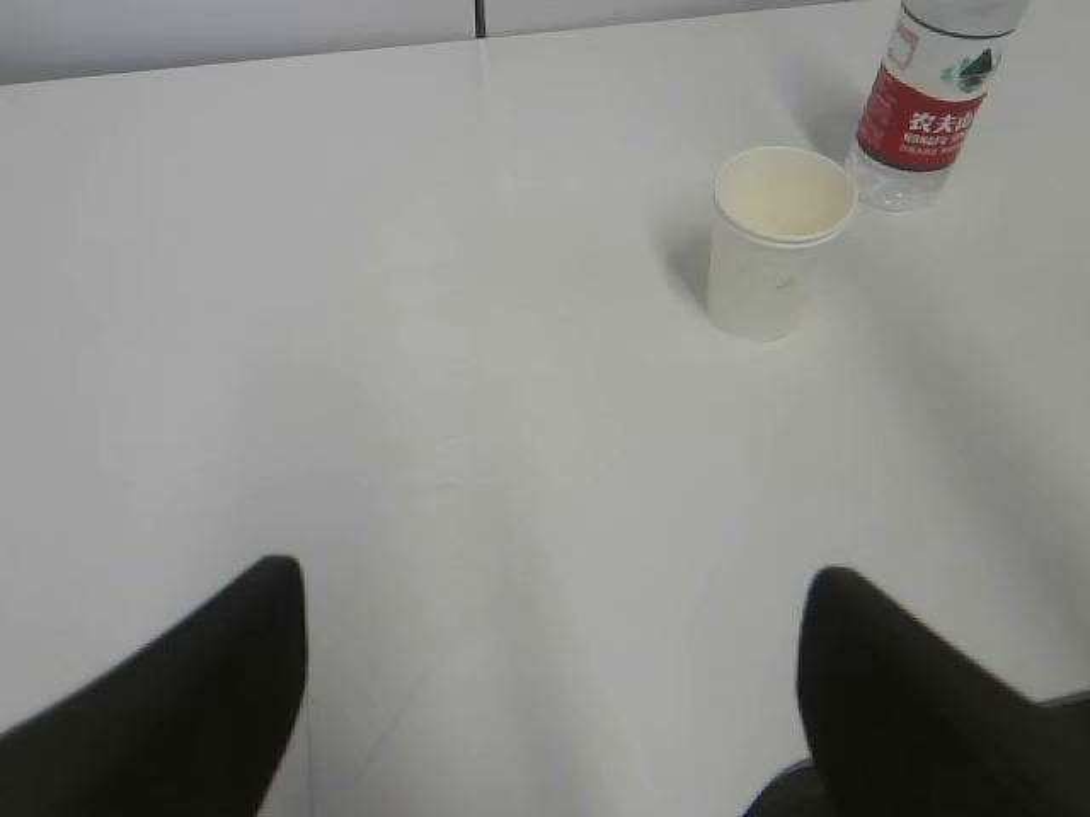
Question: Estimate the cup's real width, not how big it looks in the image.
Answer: about 5.5 cm

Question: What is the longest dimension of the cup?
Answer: about 9.9 cm

